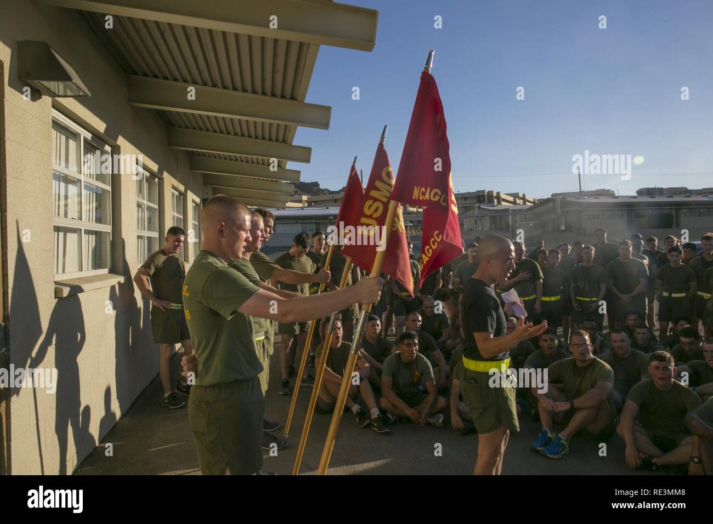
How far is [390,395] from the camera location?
5664 millimetres

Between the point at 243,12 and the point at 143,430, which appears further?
the point at 143,430

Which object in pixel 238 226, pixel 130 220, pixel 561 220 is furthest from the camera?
pixel 561 220

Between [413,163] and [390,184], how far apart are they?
1077mm

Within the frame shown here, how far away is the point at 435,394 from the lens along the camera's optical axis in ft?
18.6

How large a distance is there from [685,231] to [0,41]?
480 inches

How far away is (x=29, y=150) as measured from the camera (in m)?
3.36

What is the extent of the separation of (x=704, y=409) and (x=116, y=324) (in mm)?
5527

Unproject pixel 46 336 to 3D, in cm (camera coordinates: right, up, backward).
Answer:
(-218, -52, -356)

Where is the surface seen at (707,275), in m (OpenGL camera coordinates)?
(5.38, -0.21, -7.76)

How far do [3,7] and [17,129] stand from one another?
725 millimetres

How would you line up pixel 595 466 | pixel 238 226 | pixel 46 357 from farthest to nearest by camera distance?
1. pixel 595 466
2. pixel 46 357
3. pixel 238 226

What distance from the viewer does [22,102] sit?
3.27 meters

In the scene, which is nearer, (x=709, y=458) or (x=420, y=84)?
(x=420, y=84)

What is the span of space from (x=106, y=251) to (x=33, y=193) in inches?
82.8

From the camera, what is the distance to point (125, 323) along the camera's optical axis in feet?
18.4

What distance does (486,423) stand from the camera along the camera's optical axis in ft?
10.5

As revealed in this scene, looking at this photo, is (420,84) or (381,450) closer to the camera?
(420,84)

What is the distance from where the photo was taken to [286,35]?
425 centimetres

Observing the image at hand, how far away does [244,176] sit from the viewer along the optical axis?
11344mm

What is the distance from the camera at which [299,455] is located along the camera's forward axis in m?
3.58

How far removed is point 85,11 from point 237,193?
9.95 metres

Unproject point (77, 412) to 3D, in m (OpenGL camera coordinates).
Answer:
(-2.29, -1.23, -4.15)
